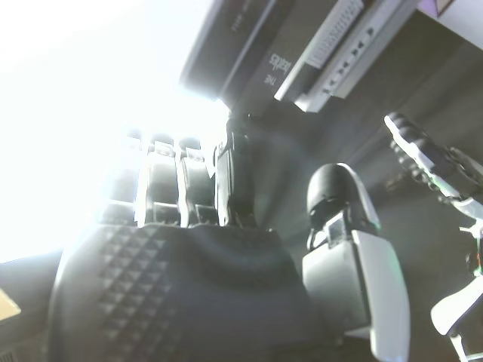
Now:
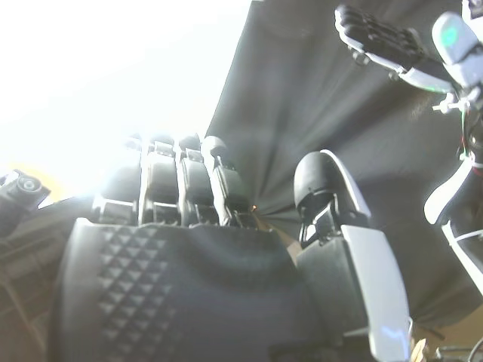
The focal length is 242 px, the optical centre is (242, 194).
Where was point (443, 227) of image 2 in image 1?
[451, 342]
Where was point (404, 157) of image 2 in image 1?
[405, 250]
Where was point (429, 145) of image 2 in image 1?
[430, 242]
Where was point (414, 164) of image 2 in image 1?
[414, 258]
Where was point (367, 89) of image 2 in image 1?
[373, 177]
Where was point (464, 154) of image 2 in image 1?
[481, 271]
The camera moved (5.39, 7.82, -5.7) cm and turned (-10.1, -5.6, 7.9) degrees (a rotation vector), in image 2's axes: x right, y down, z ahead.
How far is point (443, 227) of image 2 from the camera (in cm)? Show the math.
Same point in image 1: (451, 342)
Lens distortion: too large to triangulate
Depth by eye ≈ 47.8 cm
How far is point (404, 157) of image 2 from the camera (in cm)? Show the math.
Same point in image 1: (405, 250)
Lens distortion: too large to triangulate
Depth by eye ≈ 64.4 cm
